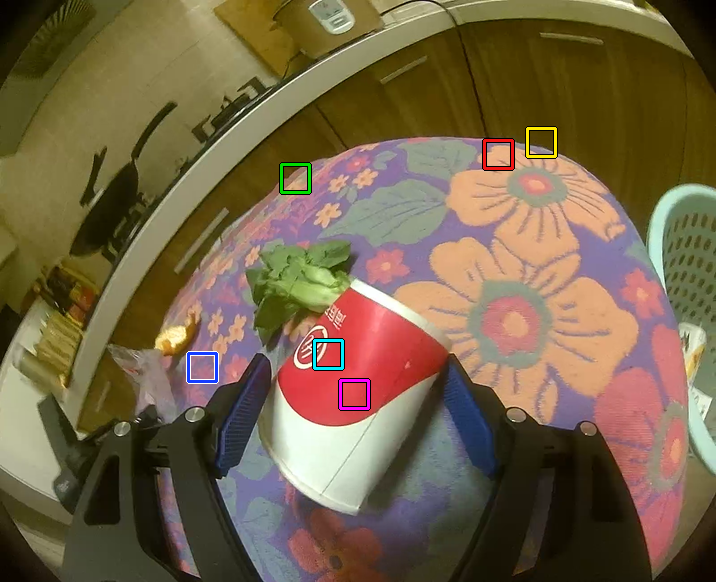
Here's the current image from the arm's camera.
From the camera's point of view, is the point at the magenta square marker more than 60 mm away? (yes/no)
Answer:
Yes.
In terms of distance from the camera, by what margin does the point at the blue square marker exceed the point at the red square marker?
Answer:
70 mm.
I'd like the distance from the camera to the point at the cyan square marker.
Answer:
98 mm.
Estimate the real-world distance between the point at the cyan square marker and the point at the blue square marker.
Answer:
207 mm.
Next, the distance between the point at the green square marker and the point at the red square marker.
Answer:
258 mm.
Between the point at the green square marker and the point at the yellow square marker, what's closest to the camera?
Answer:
The point at the green square marker.
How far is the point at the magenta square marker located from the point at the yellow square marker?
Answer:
786 mm.
